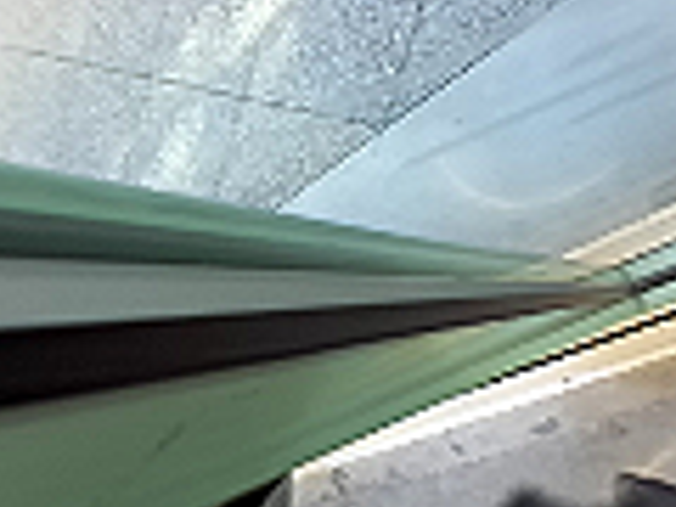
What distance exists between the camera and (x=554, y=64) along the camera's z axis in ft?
3.234

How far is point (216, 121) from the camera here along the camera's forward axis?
1363 mm

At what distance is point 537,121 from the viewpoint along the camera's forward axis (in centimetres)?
101.3

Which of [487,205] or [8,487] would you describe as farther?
[487,205]

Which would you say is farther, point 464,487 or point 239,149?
point 239,149

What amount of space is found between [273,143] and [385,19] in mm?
403

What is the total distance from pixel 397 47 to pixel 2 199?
42.79 inches

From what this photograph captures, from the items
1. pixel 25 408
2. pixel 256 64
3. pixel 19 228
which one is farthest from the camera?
pixel 256 64

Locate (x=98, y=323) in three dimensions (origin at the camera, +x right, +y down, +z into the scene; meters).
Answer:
(-0.064, 0.019, 0.143)

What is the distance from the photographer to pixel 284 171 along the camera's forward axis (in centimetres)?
130.8

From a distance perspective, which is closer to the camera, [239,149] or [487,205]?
[487,205]

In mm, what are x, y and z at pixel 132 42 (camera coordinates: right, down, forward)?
(-565, -587, 1465)

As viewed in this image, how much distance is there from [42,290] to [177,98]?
4.551 feet

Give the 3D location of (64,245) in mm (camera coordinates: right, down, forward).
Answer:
(-86, -3, 169)

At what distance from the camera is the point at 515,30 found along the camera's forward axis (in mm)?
1026

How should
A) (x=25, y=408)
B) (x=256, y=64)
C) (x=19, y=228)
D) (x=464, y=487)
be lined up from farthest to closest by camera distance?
1. (x=256, y=64)
2. (x=464, y=487)
3. (x=19, y=228)
4. (x=25, y=408)

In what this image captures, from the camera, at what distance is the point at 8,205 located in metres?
0.158

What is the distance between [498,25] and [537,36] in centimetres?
8.6

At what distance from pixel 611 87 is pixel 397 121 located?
451 mm

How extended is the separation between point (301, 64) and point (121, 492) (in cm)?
117.4

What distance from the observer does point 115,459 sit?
0.168 metres

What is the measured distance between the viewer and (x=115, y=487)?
0.176m

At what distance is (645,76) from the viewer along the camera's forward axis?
89.6 cm
